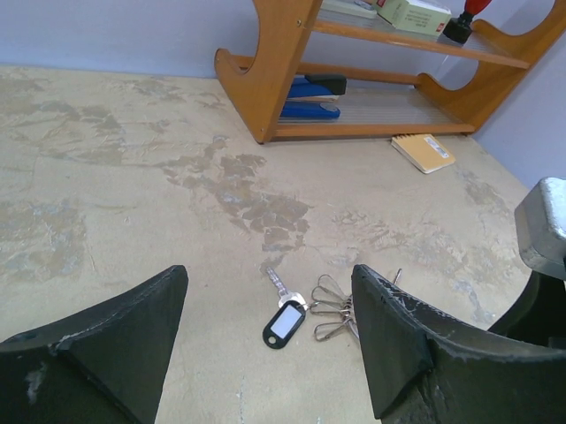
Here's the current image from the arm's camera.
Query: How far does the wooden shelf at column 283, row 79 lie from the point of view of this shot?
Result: 37.8cm
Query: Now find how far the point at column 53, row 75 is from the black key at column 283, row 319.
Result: 39.3cm
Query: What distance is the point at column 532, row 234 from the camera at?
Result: 14.5cm
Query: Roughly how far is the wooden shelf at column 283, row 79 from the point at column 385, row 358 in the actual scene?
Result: 33.8cm
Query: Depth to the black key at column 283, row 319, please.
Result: 29.4cm
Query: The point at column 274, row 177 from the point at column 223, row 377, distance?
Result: 23.5cm
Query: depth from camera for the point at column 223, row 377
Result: 24.9cm
